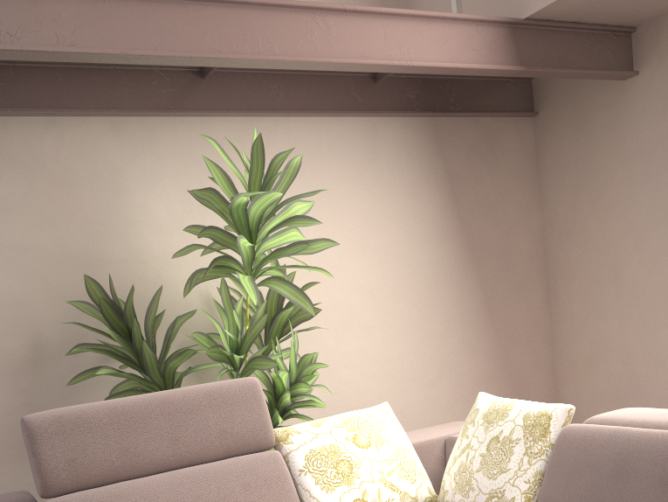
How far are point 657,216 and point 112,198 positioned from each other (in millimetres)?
2510

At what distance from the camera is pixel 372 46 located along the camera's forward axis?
3368 mm

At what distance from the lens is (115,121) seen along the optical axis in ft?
11.8

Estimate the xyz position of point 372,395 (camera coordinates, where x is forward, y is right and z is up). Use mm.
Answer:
(3983, 191, -715)

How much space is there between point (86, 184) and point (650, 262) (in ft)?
8.61

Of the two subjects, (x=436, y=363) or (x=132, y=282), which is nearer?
(x=132, y=282)

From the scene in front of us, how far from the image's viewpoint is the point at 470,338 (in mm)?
4308

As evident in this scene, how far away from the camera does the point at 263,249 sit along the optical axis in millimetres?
3187

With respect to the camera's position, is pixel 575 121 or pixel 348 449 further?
pixel 575 121

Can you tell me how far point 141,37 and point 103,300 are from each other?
89 centimetres

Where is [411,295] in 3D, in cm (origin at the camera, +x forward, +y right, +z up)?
(416, 40, -22)

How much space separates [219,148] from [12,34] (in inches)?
29.2

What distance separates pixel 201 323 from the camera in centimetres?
362

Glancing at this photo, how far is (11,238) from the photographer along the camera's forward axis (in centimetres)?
332

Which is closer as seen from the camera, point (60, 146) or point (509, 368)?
point (60, 146)

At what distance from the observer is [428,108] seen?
4.32 meters

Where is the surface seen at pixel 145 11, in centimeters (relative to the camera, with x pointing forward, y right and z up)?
(296, -62, 75)

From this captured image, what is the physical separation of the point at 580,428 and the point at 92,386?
2.05 metres

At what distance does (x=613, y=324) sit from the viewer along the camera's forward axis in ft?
13.7

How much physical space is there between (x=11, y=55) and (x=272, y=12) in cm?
92

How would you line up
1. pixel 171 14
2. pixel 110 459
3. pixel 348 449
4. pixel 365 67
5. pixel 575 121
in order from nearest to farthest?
pixel 110 459, pixel 348 449, pixel 171 14, pixel 365 67, pixel 575 121

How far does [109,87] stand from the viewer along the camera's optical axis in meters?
3.58

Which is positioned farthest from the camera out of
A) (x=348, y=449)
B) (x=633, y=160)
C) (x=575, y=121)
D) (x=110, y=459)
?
(x=575, y=121)
